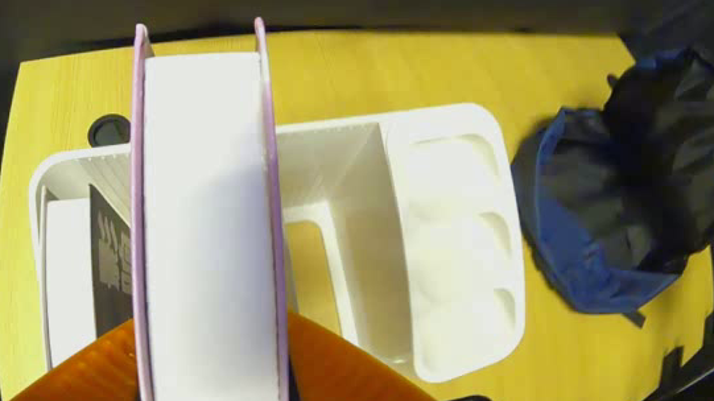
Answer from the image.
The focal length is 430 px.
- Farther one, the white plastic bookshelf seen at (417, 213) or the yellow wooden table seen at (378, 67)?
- The yellow wooden table.
